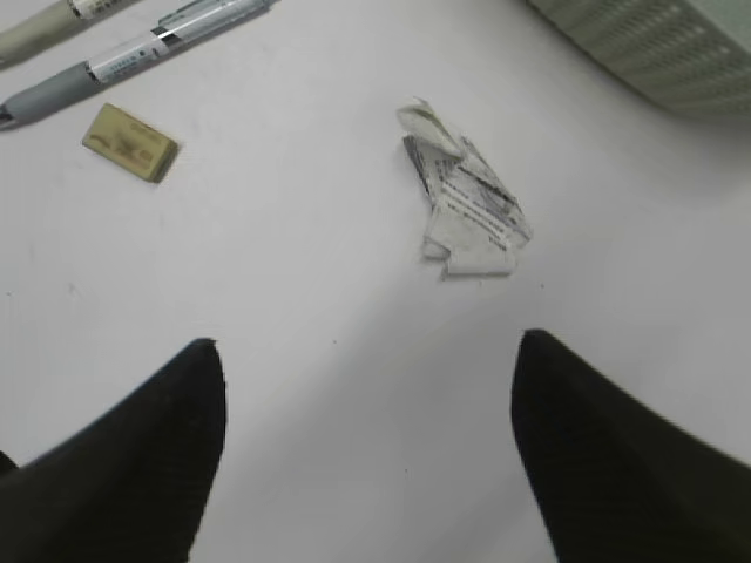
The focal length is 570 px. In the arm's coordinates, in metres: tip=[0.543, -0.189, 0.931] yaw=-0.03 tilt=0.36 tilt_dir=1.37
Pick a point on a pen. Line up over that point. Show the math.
Pen: pixel (202, 18)
Going straight down, the gripper lands at: (345, 291)
Offset right in the image: about -0.062 m
Offset up in the image: about 0.121 m
Image right, in the arm's axes = (cos(yaw), sin(yaw)) = (cos(-0.03), sin(-0.03)) = (1.000, -0.030)
Image up, in the arm's axes = (-sin(yaw), cos(yaw)) = (0.030, 1.000)
Move = offset right * image right + offset up * image up = -0.062 * (1.000, -0.030) + 0.121 * (0.030, 1.000) = (-0.058, 0.123) m
Goal = tip + move = (0.543, -0.189) + (-0.058, 0.123) = (0.485, -0.066) m
Distance to move = sqrt((-0.058)^2 + 0.123^2) = 0.136 m
Lined up already (within 0.02 m)? 0.136 >= 0.02, so no
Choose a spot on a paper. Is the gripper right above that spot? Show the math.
Paper: pixel (478, 233)
Going straight down, the gripper lands at: (345, 291)
Offset right in the image: about 0.062 m
Offset up in the image: about 0.027 m
Image right, in the arm's axes = (cos(yaw), sin(yaw)) = (cos(-0.03), sin(-0.03)) = (1.000, -0.030)
Image up, in the arm's axes = (-sin(yaw), cos(yaw)) = (0.030, 1.000)
Move = offset right * image right + offset up * image up = 0.062 * (1.000, -0.030) + 0.027 * (0.030, 1.000) = (0.063, 0.025) m
Goal = tip + move = (0.543, -0.189) + (0.063, 0.025) = (0.606, -0.164) m
Distance to move = sqrt(0.063^2 + 0.025^2) = 0.068 m
Lined up (within 0.02 m)? 0.068 >= 0.02, so no
